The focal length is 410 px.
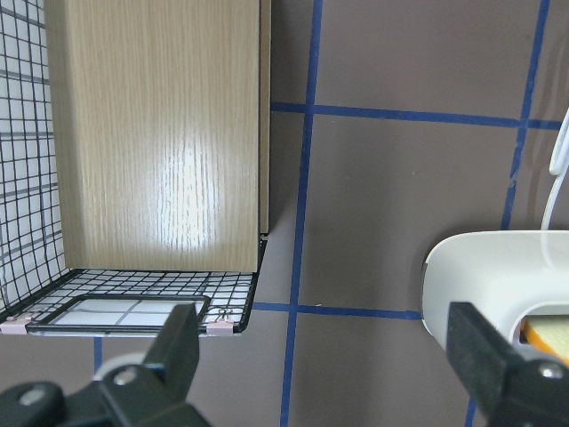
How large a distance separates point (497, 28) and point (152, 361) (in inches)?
19.75

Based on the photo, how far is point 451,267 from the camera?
436 mm

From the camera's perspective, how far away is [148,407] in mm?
88

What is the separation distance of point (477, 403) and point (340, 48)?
0.41m

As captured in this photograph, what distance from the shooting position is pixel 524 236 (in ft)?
1.53

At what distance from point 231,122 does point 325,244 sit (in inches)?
7.17

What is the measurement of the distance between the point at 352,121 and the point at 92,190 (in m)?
0.29

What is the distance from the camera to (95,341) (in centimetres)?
50.2

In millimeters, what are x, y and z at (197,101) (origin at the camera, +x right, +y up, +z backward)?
(-87, 106, -393)

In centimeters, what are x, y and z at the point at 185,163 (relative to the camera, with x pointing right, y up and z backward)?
(-10.0, 4.8, -39.9)

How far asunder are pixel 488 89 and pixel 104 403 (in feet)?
1.61

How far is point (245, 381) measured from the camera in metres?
0.51

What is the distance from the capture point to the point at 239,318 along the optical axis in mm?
329

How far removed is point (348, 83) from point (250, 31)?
0.423ft

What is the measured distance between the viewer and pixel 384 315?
0.50 meters

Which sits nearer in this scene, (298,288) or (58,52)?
(58,52)

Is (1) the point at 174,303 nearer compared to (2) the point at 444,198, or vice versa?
(1) the point at 174,303

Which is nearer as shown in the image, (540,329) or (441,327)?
(540,329)

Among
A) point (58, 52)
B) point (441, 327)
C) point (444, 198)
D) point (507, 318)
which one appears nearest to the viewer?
point (507, 318)

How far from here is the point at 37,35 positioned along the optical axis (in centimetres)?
40.8

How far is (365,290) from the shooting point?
0.49 metres

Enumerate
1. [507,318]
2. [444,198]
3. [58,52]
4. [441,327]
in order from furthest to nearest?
[444,198], [441,327], [58,52], [507,318]

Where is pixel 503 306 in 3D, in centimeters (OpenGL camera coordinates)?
(18.7, -8.2, -35.7)
